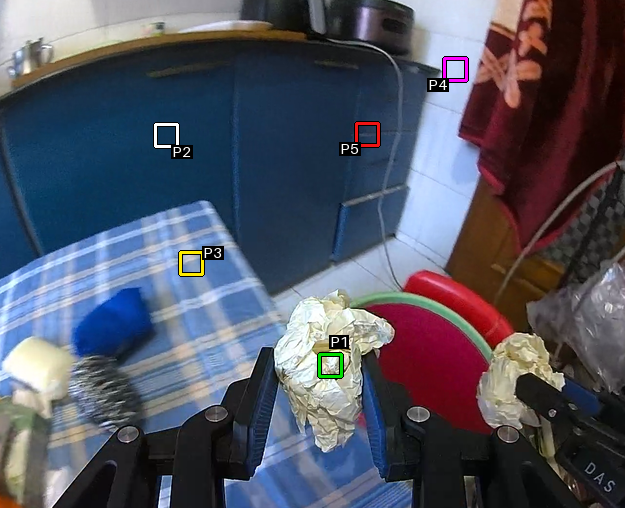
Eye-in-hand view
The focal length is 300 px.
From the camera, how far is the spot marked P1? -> 10.2 centimetres
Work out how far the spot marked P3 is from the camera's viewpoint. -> 29.9 centimetres
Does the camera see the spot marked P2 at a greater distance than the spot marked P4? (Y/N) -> N
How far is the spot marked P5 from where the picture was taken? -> 88.1 centimetres
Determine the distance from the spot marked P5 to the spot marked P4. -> 45.0 centimetres
